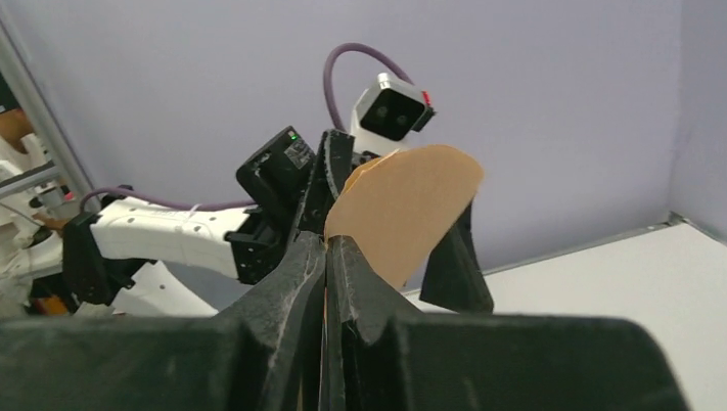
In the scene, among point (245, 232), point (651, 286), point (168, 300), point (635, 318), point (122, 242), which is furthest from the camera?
point (651, 286)

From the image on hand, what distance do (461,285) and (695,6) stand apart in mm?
715

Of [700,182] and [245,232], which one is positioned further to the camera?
[700,182]

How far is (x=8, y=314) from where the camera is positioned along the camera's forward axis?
2.27 meters

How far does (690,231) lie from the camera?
2.719 ft

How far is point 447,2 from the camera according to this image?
0.68 metres

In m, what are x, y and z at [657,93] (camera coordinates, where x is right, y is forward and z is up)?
(0.514, 0.795, 0.197)

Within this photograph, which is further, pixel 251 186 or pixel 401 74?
pixel 401 74

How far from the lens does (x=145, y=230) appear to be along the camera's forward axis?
46.1 centimetres

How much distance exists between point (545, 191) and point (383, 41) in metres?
0.42

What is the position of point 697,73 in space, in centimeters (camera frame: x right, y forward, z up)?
(54.7, 74.8, 21.8)

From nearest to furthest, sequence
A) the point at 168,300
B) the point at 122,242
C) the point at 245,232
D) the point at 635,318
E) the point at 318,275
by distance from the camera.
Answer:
the point at 318,275 → the point at 245,232 → the point at 122,242 → the point at 168,300 → the point at 635,318

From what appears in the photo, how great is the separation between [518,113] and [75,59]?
0.73 meters

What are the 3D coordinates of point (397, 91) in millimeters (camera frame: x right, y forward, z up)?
(25, 336, 87)

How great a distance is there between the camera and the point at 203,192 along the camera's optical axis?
0.77 m

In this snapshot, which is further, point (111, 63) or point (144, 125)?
point (144, 125)

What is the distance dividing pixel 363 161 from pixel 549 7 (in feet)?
1.79

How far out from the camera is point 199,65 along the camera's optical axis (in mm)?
671

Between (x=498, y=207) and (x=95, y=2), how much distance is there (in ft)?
2.50

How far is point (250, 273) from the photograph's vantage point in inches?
17.09

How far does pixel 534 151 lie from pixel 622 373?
0.84m

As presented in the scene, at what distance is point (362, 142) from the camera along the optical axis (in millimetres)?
352

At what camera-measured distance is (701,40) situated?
0.72m
